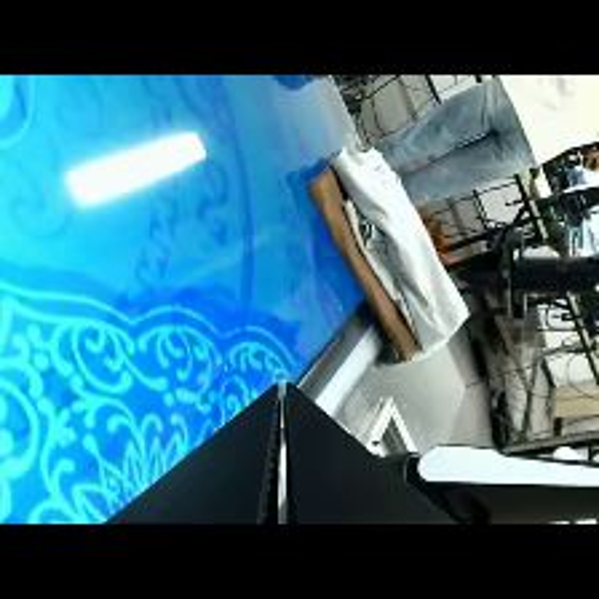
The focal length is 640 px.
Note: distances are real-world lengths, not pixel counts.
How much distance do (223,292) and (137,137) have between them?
189mm

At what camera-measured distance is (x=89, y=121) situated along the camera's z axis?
2.017 feet

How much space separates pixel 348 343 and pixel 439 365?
36.0 centimetres

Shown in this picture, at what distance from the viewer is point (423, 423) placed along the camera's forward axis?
109.3 cm

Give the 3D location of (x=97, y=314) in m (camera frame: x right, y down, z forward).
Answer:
(-0.160, 0.004, 0.564)

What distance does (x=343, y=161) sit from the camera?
0.981 metres

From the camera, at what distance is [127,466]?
0.550 metres

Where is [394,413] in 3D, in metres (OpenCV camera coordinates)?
(0.172, 0.155, 0.960)

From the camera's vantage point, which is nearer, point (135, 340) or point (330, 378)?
point (135, 340)

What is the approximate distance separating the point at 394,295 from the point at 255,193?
324 mm

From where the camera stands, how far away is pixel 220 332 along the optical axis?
2.300ft

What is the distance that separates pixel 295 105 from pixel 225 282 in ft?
1.285

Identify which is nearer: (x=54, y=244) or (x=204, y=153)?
(x=54, y=244)

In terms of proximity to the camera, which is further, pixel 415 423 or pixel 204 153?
pixel 415 423

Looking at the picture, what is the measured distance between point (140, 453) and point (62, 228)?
207mm

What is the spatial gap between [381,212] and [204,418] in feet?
1.587

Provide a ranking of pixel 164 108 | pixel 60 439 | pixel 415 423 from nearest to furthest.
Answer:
pixel 60 439 < pixel 164 108 < pixel 415 423

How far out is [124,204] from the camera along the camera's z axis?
62.5 cm

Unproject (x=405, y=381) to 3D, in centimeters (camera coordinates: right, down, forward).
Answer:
(21.1, 12.0, 107.7)

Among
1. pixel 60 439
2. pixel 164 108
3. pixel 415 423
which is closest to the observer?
pixel 60 439

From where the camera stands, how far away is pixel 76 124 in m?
0.599

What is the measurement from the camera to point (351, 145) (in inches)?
44.34

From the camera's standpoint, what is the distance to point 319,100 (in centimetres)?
106.8
